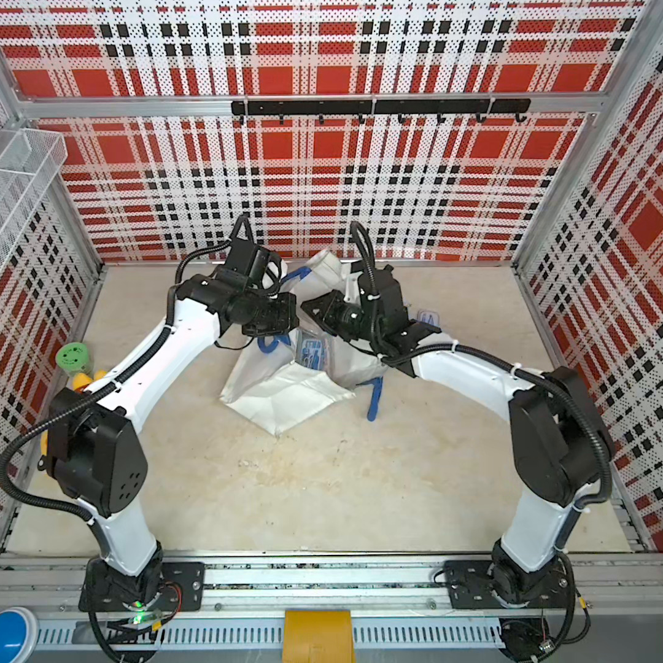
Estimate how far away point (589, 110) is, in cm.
92.1
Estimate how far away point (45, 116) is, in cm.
93.8
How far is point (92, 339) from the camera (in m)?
1.095
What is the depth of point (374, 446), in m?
0.909
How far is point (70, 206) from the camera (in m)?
1.102
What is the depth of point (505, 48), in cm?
84.6
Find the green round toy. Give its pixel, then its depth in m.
(73, 356), 0.995 m
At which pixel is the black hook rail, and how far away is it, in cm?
(320, 108), 89.5 cm
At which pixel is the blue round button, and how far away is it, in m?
(14, 625), 0.702 m
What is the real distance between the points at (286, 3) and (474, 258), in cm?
81.1
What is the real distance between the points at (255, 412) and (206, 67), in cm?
68.3
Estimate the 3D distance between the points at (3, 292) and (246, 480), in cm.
60.7
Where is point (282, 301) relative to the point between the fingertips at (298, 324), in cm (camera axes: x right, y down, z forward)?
-2.9, -4.2, -9.3
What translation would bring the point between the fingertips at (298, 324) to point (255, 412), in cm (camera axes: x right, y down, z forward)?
-8.5, 17.9, 5.6
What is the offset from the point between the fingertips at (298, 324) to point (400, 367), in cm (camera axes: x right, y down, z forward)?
15.3, 6.0, -15.5
